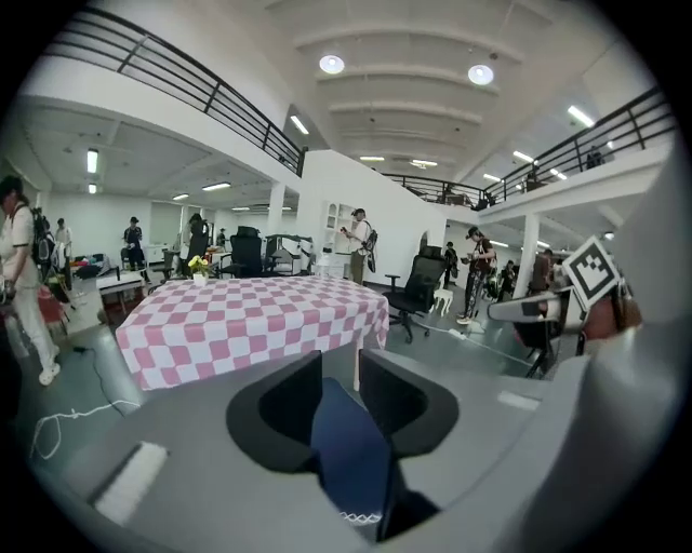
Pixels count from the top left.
**I'm trying to figure out if the spot at <309, 328> or the spot at <325, 235> is closer to the camera. Which?**
The spot at <309, 328>, I think.

**How distant is the table at pixel <243, 323> from the spot at <325, 235>, in feet?**
It comes to 9.7 feet.

**Guess how far the table at pixel <243, 323> is from the lens. [feet]**
1.6 feet or so.

**What's the z-distance of the spot at <420, 147> from the camera, in feet?**
Approximately 13.2 feet.

**please estimate depth for the spot at <441, 351>
[feet]**
The spot at <441, 351> sits about 4.8 feet away.

**For the spot at <443, 351> and the spot at <378, 213>, whose distance to the camera is larger?**
It would be the spot at <378, 213>.

**distance the spot at <443, 351> and the spot at <309, 328>
[feet]**
Best guess: 5.3 feet.

**Any idea how far the spot at <378, 213> is from the spot at <420, 147>, in feet?**
Looks like 10.9 feet.

